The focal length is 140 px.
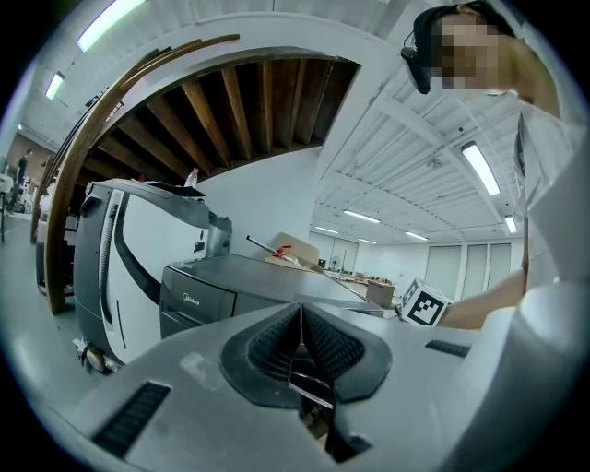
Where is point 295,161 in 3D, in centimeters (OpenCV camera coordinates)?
(-1.6, -100.4, 175.9)

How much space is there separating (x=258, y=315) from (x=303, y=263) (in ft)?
4.985

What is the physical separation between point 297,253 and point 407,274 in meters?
4.976

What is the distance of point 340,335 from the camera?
0.220 ft

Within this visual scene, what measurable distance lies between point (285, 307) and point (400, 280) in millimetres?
5922

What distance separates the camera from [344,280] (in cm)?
485.7

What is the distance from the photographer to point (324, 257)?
5.257m

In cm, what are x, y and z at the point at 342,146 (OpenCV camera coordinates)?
(66.7, -130.8, 177.3)

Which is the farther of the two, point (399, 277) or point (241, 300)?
point (399, 277)

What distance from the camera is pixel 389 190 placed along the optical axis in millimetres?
2473

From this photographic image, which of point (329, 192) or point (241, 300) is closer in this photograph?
point (241, 300)

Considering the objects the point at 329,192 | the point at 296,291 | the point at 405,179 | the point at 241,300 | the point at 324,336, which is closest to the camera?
the point at 324,336

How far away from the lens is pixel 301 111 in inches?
46.03

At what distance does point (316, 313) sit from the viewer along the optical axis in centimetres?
8.9

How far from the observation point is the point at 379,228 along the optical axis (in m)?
4.105

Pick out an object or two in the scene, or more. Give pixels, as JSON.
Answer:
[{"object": "white appliance", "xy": [121, 268]}]

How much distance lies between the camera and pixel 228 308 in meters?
0.254

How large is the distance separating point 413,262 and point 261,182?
18.596ft
